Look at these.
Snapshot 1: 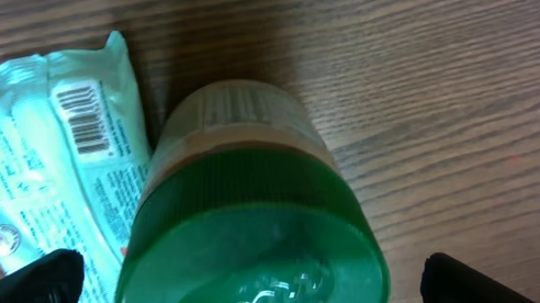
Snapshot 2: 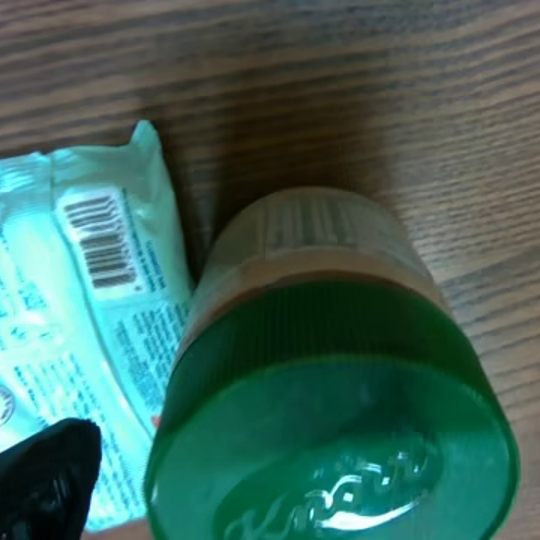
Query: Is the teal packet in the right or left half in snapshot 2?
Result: left
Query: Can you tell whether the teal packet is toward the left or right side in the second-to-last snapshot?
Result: left
